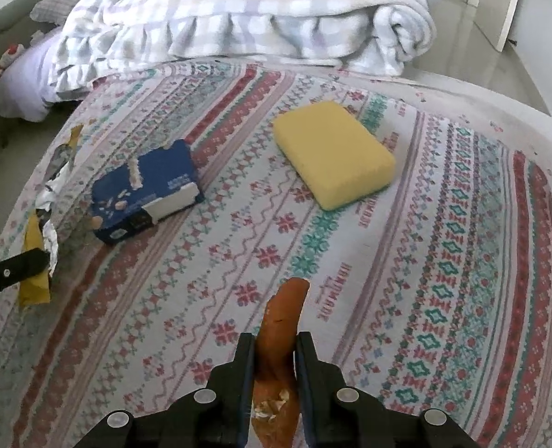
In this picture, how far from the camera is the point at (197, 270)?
18.7 cm.
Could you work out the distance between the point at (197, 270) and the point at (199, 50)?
25.0 cm.
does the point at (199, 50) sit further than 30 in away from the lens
No.
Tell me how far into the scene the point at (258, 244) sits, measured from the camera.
19.3 cm.
